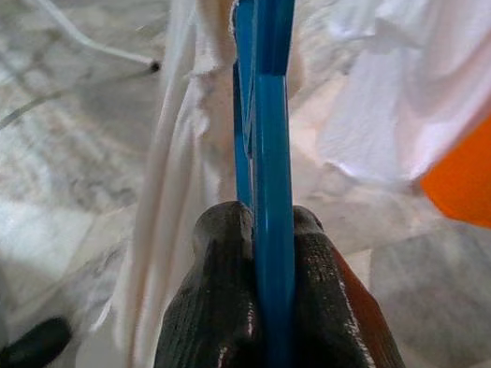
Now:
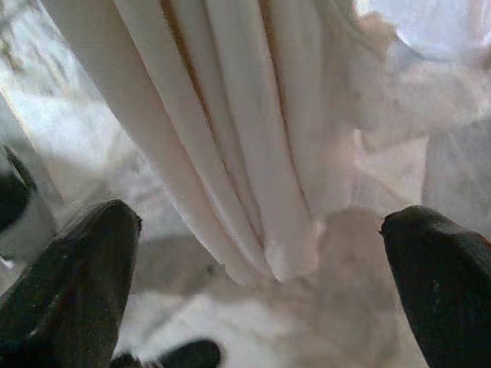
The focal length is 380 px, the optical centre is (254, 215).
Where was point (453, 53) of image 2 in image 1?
[386, 182]
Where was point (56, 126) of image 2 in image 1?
[21, 231]
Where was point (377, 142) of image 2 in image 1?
hidden
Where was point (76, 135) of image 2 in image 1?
[40, 240]
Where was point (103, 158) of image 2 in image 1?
[64, 263]
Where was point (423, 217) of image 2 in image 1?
on the gripper
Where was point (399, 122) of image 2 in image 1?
[345, 236]
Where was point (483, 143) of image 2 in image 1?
[417, 256]
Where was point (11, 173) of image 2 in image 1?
out of view
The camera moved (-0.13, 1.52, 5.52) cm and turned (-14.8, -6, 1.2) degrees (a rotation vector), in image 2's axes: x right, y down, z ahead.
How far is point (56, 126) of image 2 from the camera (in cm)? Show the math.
Match in image 1: (21, 231)
Lens distortion: small
With the camera's turn undone = (21, 231) rotated by (14.8, 6, -1.2) degrees = (68, 138)
Disparity in x = 68 - 56 = 12 px
Pixels from centre = 68 - 254 = -186 px
Depth = (focal length * move right - pixels from centre * move ahead) / disparity = (380 * (-0.13) - (-186) * 5.52) / 12 = (-49.4 - (-1026.72)) / 12 = 977.32 / 12 = 81.4 cm
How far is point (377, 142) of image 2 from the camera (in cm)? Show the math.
Match in image 1: hidden, so can't triangulate
Depth: about 79.7 cm
